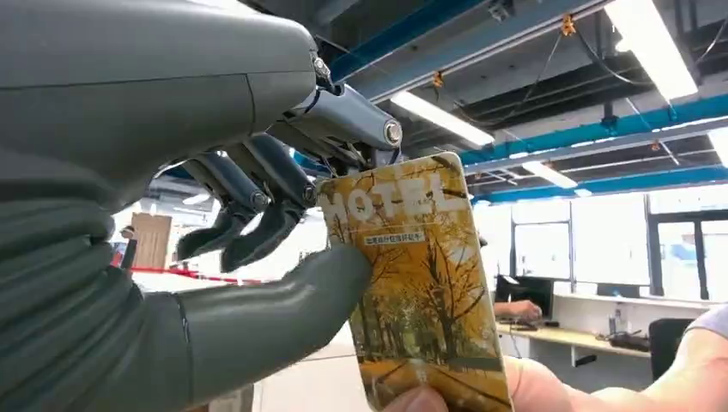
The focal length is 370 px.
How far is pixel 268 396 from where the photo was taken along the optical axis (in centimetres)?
29.4

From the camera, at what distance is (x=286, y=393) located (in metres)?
0.30

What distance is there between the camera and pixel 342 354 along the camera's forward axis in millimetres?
350

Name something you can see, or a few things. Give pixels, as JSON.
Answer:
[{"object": "card", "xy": [421, 284]}]
